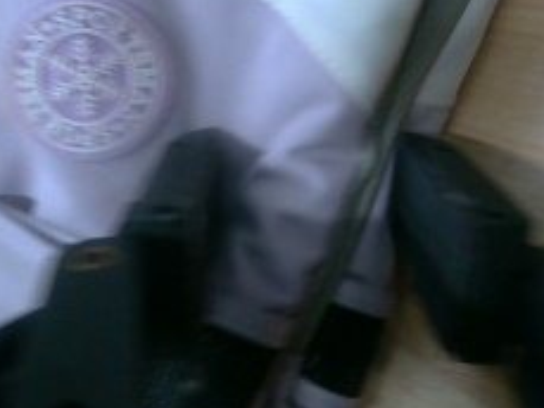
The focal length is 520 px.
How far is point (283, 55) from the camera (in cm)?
9.7
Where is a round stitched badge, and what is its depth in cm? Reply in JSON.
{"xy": [91, 65], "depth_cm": 10.0}
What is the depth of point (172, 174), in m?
0.088
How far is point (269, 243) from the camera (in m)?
0.096
